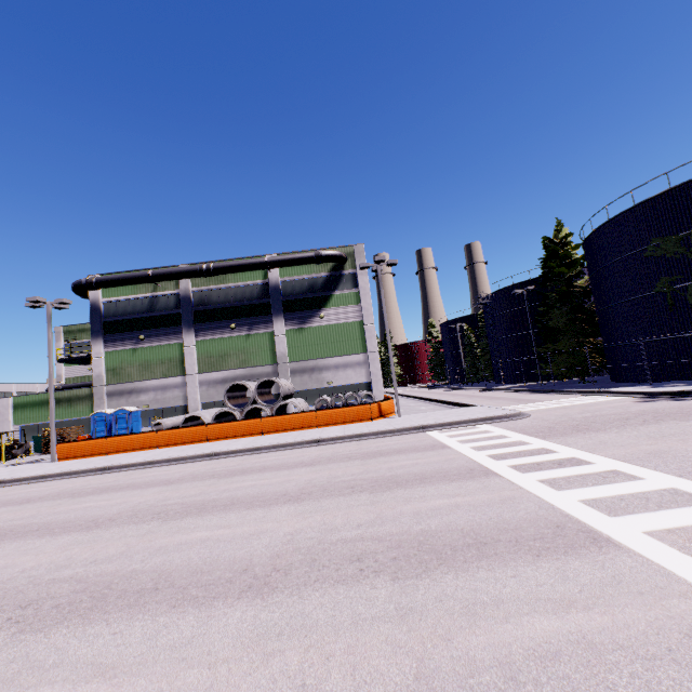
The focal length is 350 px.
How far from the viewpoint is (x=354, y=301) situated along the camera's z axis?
31.3 meters

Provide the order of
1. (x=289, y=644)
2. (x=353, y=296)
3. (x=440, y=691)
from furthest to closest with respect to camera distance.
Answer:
(x=353, y=296) → (x=289, y=644) → (x=440, y=691)

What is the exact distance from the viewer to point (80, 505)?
1073 centimetres

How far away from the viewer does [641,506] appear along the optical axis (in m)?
5.89

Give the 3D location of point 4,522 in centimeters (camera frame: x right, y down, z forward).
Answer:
(-972, 504, 986)

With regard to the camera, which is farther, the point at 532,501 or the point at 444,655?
the point at 532,501

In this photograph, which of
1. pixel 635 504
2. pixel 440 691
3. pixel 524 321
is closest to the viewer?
pixel 440 691

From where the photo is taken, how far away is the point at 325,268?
1245 inches

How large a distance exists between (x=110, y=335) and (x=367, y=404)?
24.6 meters

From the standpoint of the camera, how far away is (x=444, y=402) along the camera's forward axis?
97.1 feet

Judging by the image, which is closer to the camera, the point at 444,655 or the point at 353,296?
the point at 444,655

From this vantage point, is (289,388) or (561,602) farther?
(289,388)

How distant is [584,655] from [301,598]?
3.10 meters

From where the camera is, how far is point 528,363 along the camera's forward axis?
4184 cm

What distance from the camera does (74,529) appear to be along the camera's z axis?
8500 mm

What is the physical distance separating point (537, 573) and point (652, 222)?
28.0m

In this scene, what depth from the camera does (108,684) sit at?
137 inches

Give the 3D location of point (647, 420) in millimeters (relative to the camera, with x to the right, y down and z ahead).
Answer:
(11090, 2728, 12742)

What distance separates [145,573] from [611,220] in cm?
3310

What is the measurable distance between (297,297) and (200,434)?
14907 millimetres

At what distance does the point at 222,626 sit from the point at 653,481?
8121mm

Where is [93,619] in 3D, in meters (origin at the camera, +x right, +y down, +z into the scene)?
(-3.38, 3.66, 4.63)

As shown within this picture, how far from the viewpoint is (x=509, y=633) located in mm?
3484
